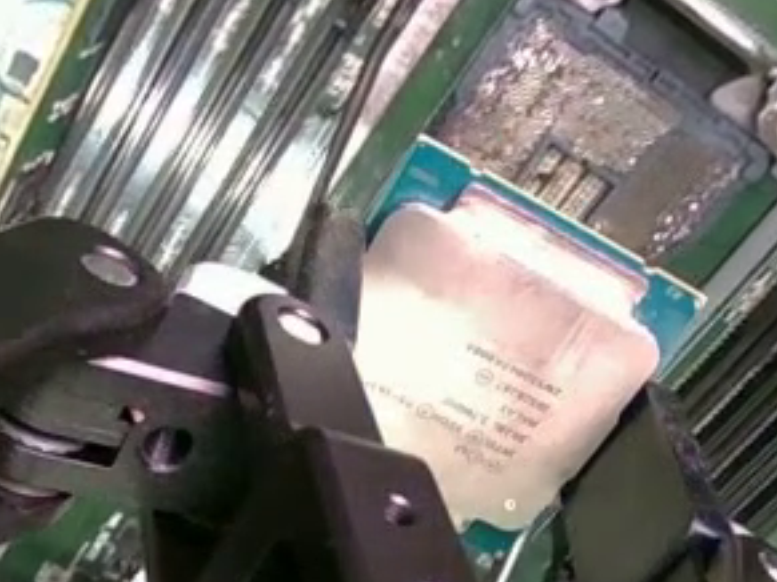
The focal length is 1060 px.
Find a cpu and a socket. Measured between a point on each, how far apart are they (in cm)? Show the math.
Cpu: at (492, 377), depth ≈ 15.1 cm
Socket: at (596, 113), depth ≈ 18.0 cm
Difference across the image ≈ 5.0 cm
Depth difference = 18.0 − 15.1 = 2.9 cm
Total distance = √(difference across the image² + depth difference²) = √(5.0² + 2.9²) = 5.8 cm
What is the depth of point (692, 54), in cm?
17.5
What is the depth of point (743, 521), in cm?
22.3
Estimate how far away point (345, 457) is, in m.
0.091
